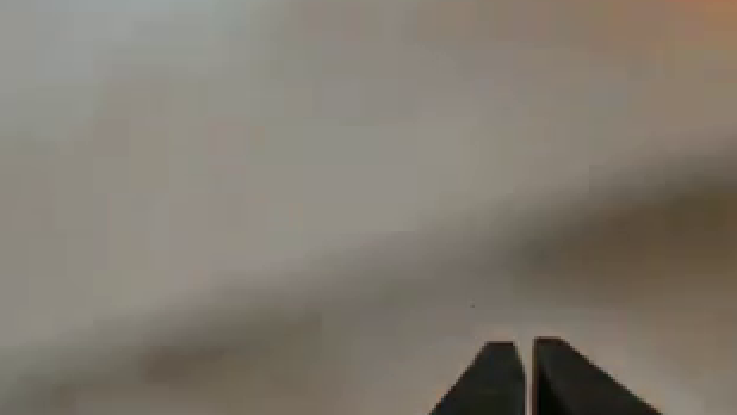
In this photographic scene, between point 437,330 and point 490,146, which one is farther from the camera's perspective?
point 437,330

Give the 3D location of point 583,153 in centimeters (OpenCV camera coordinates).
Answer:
(4.8, -1.2, 16.9)

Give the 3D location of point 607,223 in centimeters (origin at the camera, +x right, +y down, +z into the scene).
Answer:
(6.6, 0.4, 21.0)

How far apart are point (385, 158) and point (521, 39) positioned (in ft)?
0.138

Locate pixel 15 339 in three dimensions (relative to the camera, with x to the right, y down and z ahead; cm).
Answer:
(-10.0, 3.8, 23.2)

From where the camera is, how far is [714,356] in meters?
0.202

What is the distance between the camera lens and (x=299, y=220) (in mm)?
196

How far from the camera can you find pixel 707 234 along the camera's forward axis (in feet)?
0.657

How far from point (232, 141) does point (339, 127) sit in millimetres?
30

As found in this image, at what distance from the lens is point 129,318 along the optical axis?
21.8 cm

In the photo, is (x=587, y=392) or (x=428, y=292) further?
(x=428, y=292)

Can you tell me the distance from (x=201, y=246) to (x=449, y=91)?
3.05 inches

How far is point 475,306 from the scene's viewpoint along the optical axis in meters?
0.225

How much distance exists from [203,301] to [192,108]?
50mm

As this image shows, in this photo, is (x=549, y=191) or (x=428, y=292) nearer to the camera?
(x=549, y=191)

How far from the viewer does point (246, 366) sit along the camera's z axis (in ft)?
0.836

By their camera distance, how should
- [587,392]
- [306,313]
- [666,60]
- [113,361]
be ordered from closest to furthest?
[587,392], [666,60], [306,313], [113,361]

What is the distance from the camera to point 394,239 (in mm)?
190

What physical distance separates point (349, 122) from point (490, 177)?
0.037 m

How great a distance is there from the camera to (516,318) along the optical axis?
0.221 m

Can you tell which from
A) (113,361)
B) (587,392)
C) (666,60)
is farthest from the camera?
(113,361)

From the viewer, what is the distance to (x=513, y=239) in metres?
0.220

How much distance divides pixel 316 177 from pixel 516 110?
52 mm
